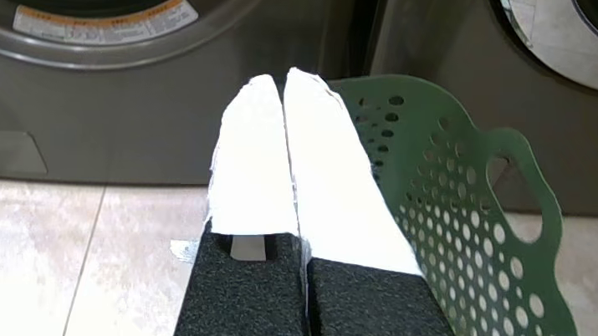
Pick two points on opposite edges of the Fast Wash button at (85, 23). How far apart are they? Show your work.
Actual size ~ 25.0 cm
Edge pixels: (14, 28), (198, 16)
Size in the image = sqrt((198 - 14)**2 + (28 - 16)**2) = 184 px
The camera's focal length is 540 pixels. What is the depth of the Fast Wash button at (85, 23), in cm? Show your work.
Depth = focal length * actual size / size in the image = 540 * 25.0 / 184 = 73.4 cm
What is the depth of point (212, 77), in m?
0.753
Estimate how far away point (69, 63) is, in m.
0.733
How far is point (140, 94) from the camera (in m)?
0.774
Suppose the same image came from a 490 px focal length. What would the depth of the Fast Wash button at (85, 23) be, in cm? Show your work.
Depth = focal length * actual size / size in the image = 490 * 25.0 / 184 = 66.6 cm
